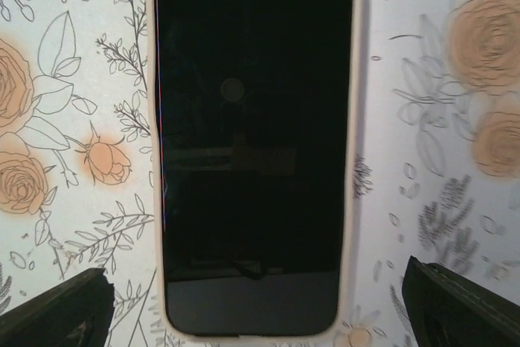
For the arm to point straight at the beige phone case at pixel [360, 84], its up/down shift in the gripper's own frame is 1.9 in up.
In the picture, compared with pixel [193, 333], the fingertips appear higher.
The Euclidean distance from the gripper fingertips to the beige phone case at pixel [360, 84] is 3.3 in.
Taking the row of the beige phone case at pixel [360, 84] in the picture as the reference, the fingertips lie below it.
